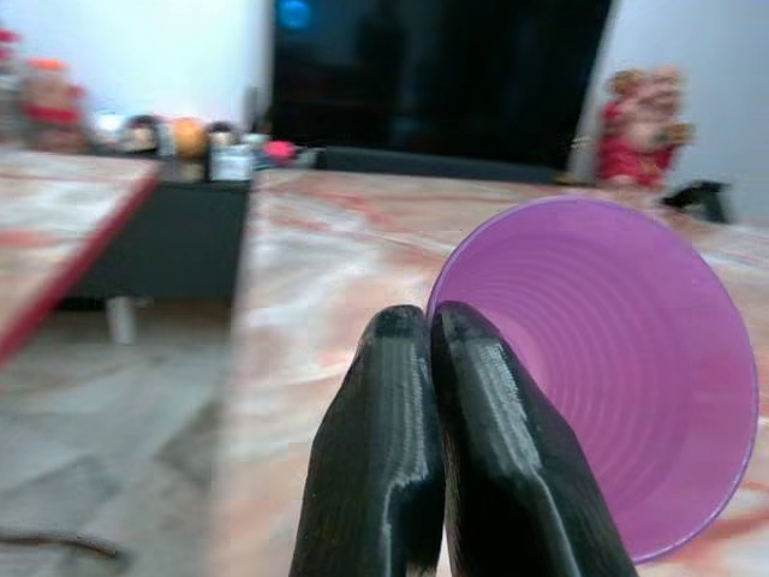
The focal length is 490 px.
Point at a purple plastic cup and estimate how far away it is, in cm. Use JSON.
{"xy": [613, 311], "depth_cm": 13.7}
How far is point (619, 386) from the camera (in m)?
0.135
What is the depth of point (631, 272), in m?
0.130
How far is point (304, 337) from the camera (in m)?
0.349
